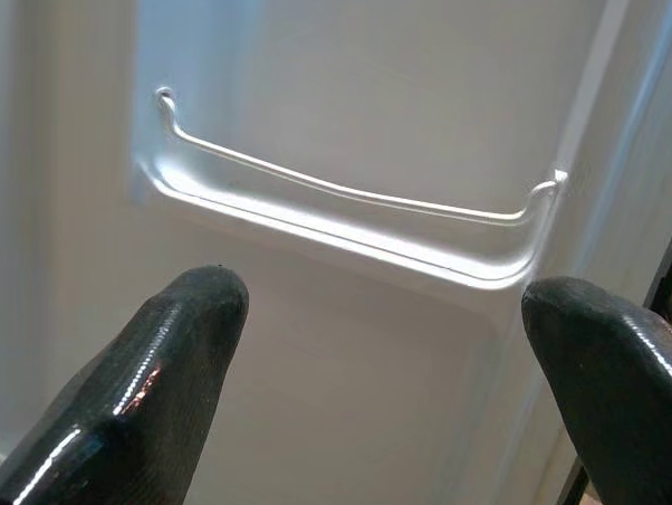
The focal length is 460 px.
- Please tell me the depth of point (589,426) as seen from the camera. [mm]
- 76 millimeters from the camera.
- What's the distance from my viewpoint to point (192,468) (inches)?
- I'd estimate 3 inches.
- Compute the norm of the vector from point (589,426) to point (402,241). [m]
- 0.14 meters
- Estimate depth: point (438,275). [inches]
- I'd say 8 inches.
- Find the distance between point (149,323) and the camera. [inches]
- About 3 inches from the camera.
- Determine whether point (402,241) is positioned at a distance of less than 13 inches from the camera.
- yes
